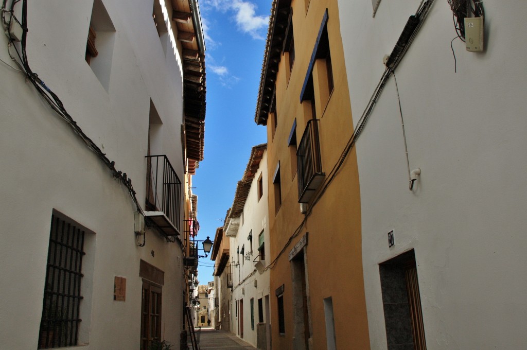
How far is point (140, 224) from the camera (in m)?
6.33
